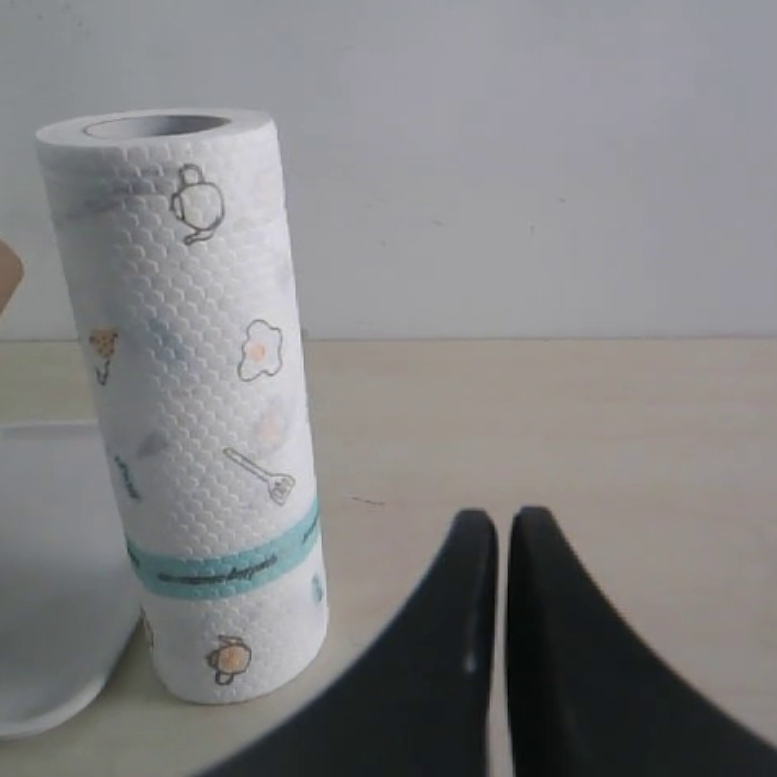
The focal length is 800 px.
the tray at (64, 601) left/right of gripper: left
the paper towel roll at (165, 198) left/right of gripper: left
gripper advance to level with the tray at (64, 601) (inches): 9.9
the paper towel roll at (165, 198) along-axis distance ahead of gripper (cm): 17.4
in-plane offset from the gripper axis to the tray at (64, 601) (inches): left: 9.0, then down: 7.8
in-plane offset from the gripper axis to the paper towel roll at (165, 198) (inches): left: 4.5, then up: 1.0
